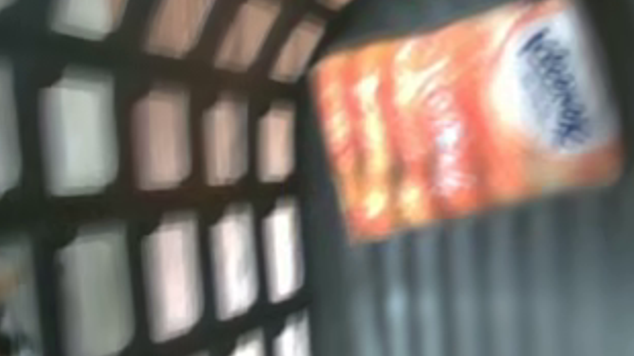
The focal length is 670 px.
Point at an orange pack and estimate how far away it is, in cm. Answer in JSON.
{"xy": [467, 111], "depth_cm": 16.9}
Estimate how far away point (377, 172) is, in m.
0.179
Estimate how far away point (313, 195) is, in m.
0.215
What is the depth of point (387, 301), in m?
0.215
